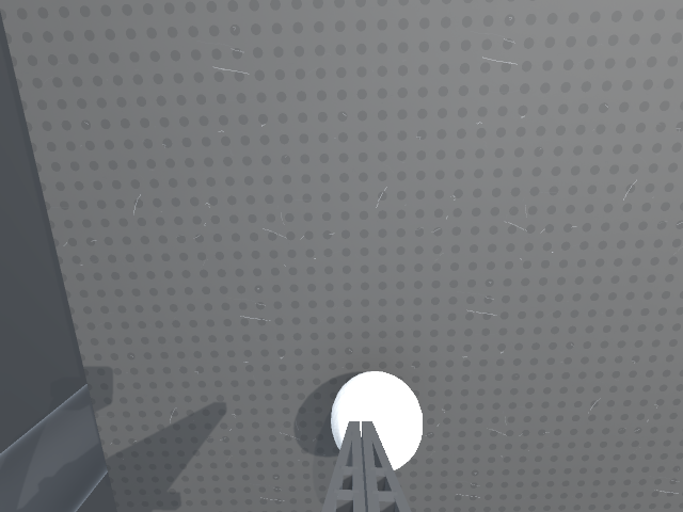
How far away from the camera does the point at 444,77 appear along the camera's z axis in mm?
190

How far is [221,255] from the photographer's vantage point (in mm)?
215

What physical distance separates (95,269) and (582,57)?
31.9cm

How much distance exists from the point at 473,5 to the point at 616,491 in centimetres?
35.4

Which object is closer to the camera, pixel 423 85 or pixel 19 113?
pixel 423 85

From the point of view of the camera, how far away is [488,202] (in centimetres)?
20.6

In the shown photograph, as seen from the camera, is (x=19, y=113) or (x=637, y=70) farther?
(x=19, y=113)

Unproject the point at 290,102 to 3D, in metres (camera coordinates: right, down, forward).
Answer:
(-0.029, -0.089, 0.194)

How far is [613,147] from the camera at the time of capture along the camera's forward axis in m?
0.20

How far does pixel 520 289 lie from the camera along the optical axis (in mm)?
220

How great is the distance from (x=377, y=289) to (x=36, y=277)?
4.312ft

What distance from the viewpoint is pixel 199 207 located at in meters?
0.21

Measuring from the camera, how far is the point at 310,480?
25.6cm

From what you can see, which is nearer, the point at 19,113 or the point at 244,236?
the point at 244,236

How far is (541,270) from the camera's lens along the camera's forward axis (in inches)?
8.52

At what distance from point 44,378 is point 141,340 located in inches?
52.59

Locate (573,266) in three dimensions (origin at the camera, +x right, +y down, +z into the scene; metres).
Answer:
(0.149, 0.007, 0.216)
